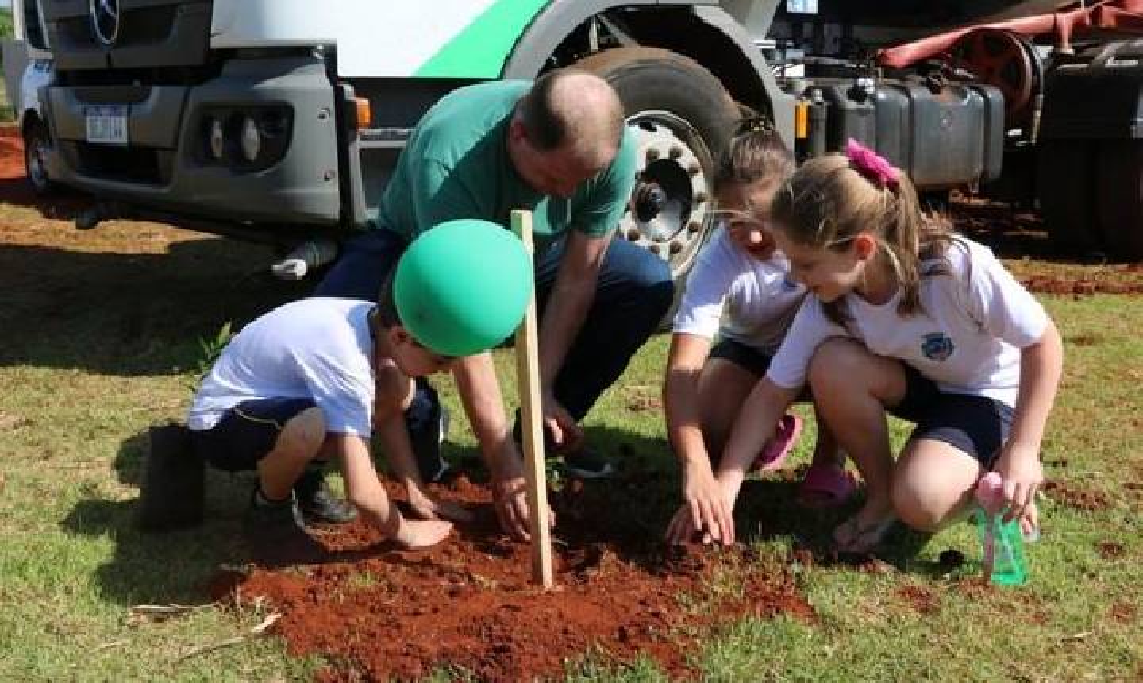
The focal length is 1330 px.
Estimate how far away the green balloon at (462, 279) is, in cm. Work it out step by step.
Endpoints: (392, 285), (534, 285)
True size ≈ 28.6 cm
Size in pixels = 534 - 392 = 142 px
Depth = focal length × true size / size in pixels = 1330 × 28.6 / 142 = 267.9 cm
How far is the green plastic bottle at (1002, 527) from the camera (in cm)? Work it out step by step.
Endpoints: (991, 471), (1009, 585)
True size ≈ 27.2 cm
Size in pixels = √((1009 - 991)² + (585 - 471)²) = 115 px
Depth = focal length × true size / size in pixels = 1330 × 27.2 / 115 = 314.6 cm
